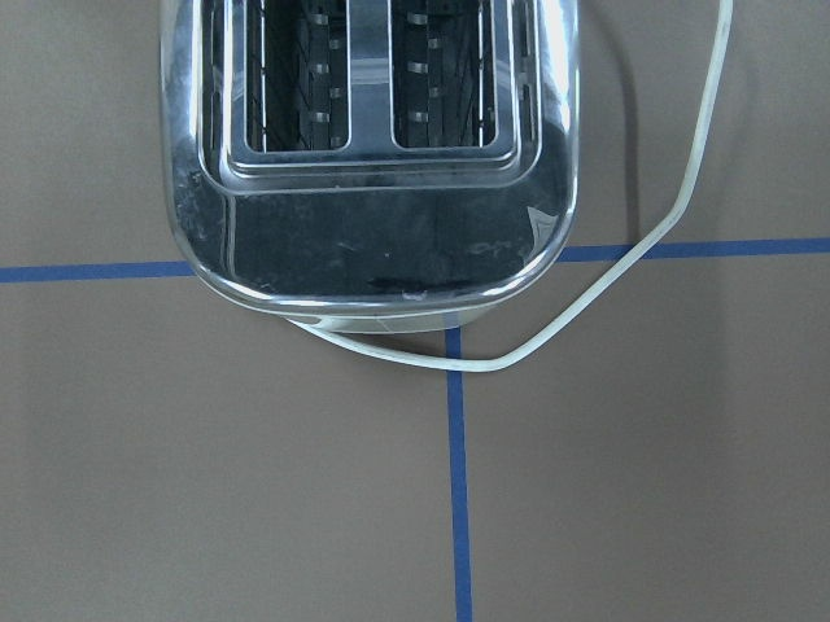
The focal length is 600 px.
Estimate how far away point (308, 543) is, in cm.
38.7
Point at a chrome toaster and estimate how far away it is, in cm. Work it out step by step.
Location: (368, 143)
Opposite edges: (165, 167), (577, 167)
Apparent span = 577 - 165 = 412 px
Physical span ≈ 14.9 cm
Distance from the camera = focal length · physical span / apparent span = 600 · 14.9 / 412 = 21.7 cm
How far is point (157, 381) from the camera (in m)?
0.395
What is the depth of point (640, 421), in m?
0.391
